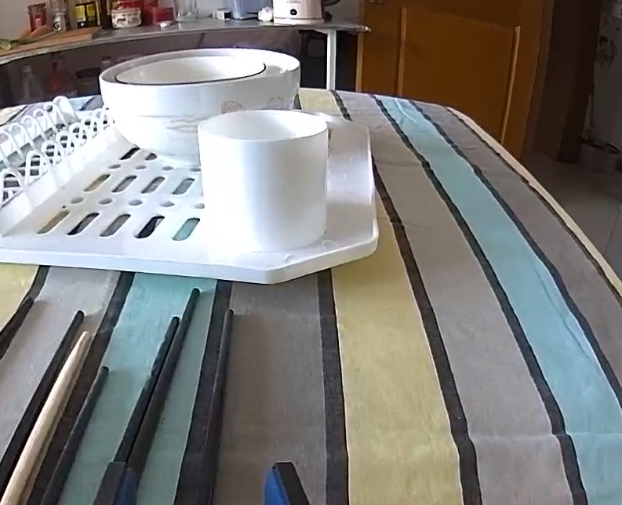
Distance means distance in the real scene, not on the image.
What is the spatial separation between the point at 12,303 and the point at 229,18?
1.509 m

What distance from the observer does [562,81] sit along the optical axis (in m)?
2.671

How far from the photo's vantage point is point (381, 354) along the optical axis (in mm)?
212

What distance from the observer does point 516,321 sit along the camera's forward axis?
24.5cm

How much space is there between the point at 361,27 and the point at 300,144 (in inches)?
50.33

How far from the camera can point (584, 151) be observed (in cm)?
297.6

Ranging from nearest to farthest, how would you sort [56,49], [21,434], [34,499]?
[34,499]
[21,434]
[56,49]

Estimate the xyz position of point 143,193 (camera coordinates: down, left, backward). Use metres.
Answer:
(-0.044, 0.115, -0.324)

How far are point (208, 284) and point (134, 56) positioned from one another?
1504mm

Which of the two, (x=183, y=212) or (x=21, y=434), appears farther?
(x=183, y=212)

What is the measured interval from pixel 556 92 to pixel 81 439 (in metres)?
3.290

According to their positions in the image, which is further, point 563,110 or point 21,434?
point 563,110

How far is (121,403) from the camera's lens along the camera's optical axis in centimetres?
17.1

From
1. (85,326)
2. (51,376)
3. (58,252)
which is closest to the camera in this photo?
(51,376)

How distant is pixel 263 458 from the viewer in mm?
159

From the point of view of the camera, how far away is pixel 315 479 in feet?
0.506

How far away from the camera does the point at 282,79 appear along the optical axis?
1.081 ft

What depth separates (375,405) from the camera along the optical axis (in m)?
0.186

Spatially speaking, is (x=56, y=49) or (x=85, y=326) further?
(x=56, y=49)

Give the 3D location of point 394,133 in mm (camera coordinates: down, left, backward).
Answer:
(-125, -90, -492)

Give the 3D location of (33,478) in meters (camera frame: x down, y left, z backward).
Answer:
(0.077, 0.095, -0.134)

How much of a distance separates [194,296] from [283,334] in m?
0.050

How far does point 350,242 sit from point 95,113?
1.217ft
